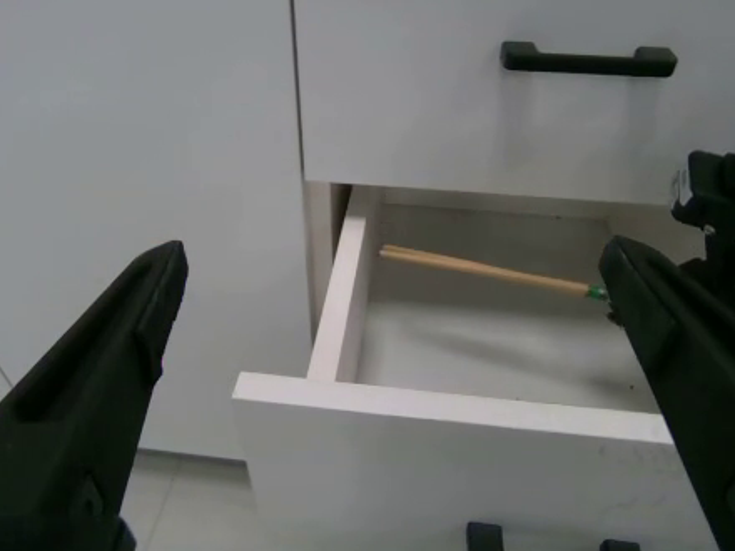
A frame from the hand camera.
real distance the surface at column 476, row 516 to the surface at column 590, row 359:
25.0 cm
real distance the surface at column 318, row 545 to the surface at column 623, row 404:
29.0 cm
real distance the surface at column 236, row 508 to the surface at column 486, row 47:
64.6 cm
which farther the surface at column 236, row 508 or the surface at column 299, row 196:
the surface at column 236, row 508
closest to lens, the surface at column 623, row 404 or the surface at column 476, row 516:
the surface at column 476, row 516
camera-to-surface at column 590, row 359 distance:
51.5 cm
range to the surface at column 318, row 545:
36.8 cm
